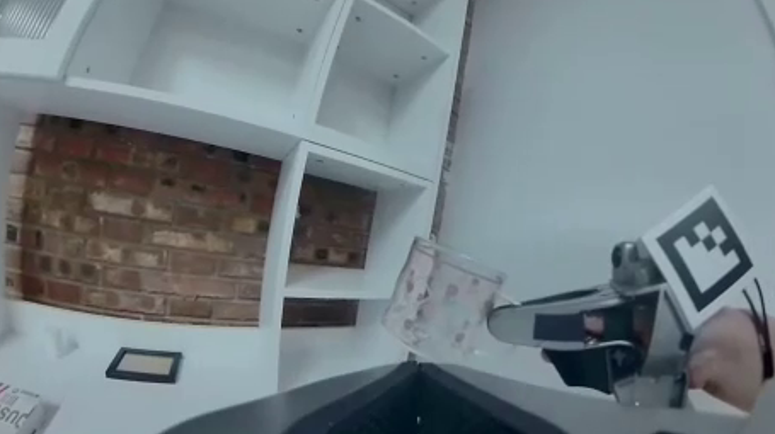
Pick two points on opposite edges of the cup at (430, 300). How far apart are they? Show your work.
Real size ≈ 7.8 cm
Edges: (396, 286), (484, 323)
Size in pixels = sqrt((484 - 396)^2 + (323 - 286)^2) = 95 px
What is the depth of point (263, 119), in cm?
34.9
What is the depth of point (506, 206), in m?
0.82
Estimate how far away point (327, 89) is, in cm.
62.2
